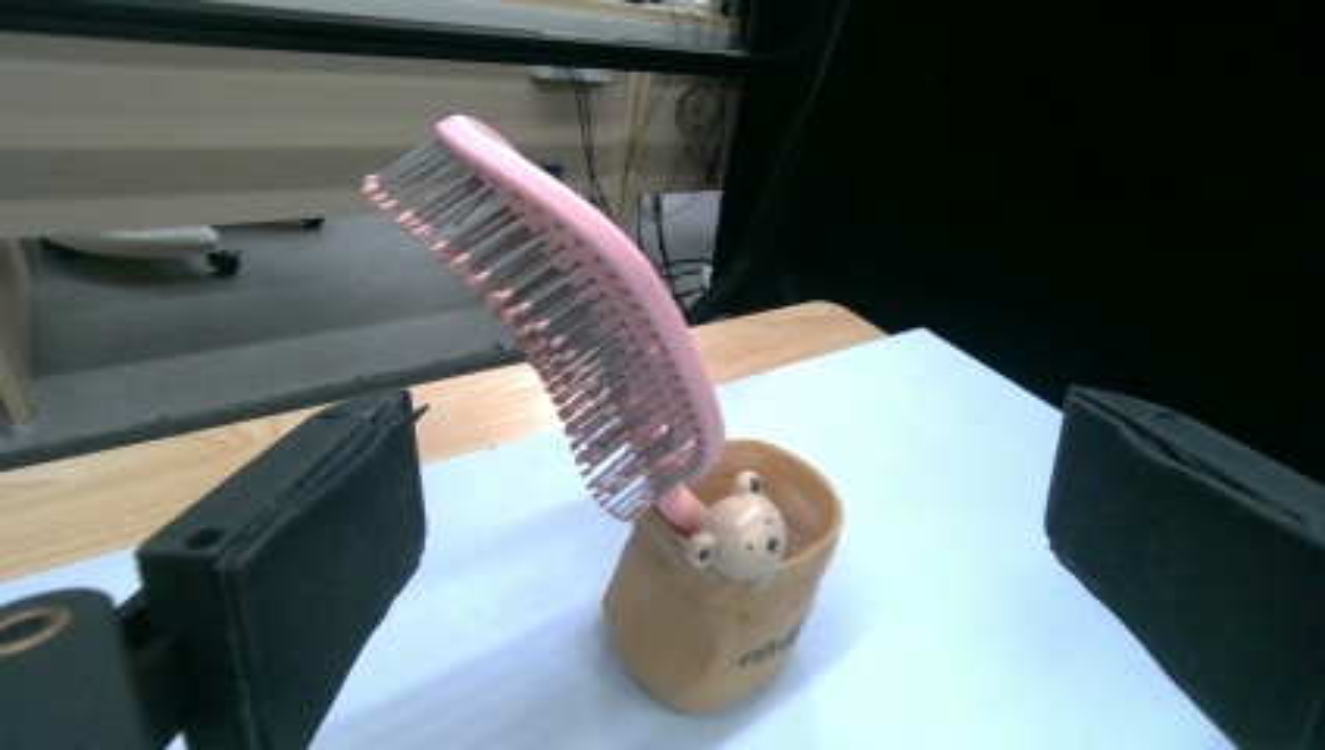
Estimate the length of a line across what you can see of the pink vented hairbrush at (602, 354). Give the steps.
Actual size ~ 10.5 cm
Opposite edges: (437, 136), (693, 475)
Size in the image = sqrt((693 - 437)**2 + (475 - 136)**2) = 425 px
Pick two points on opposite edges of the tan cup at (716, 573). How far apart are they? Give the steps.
Actual size ~ 7.3 cm
Opposite edges: (631, 531), (805, 618)
Size in the image = sqrt((805 - 631)**2 + (618 - 531)**2) = 195 px
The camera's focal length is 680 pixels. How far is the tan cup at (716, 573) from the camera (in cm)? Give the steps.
Depth = focal length * actual size / size in the image = 680 * 7.3 / 195 = 25.5 cm
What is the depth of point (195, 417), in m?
1.238
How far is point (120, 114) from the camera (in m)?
1.027
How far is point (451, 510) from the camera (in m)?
0.327
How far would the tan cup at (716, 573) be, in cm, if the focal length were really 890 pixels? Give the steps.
Depth = focal length * actual size / size in the image = 890 * 7.3 / 195 = 33.3 cm
